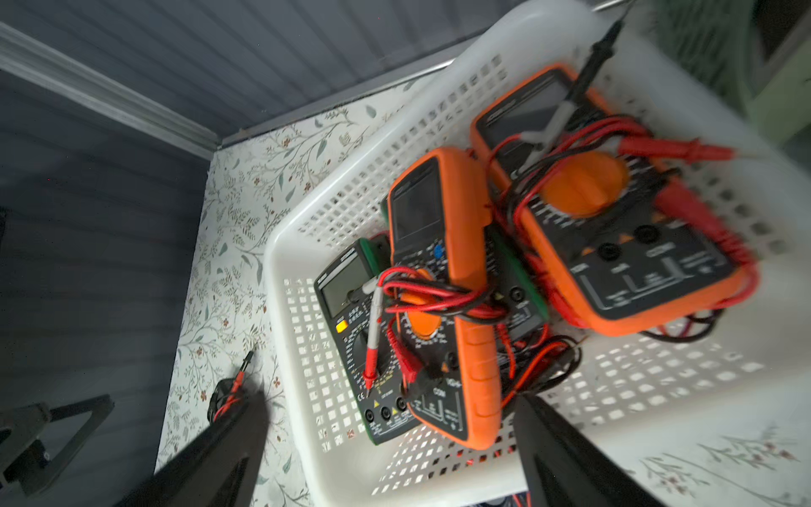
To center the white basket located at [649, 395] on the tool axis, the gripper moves 0.141 meters right and 0.050 meters down.
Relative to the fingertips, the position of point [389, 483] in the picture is lower.
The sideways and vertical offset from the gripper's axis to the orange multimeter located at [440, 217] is 0.030 meters right and 0.020 meters up.
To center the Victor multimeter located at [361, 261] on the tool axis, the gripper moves 0.037 meters left and 0.058 meters down.
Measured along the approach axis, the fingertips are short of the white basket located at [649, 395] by 0.046 meters.
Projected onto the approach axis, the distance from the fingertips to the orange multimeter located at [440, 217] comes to 0.119 meters.
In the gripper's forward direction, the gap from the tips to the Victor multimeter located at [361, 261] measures 0.205 meters.
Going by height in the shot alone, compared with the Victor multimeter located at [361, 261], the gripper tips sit lower.
